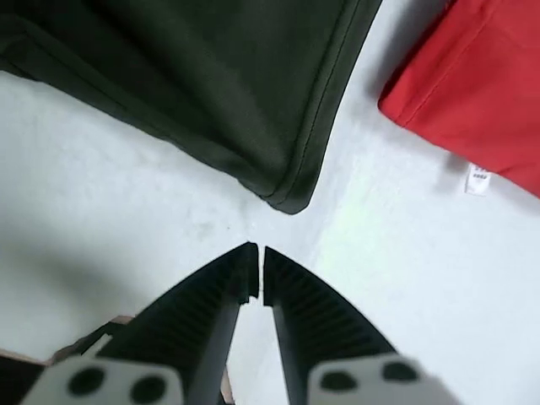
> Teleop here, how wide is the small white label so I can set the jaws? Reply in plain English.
Close to 13 mm.
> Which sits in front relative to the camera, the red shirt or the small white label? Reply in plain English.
Going with the red shirt.
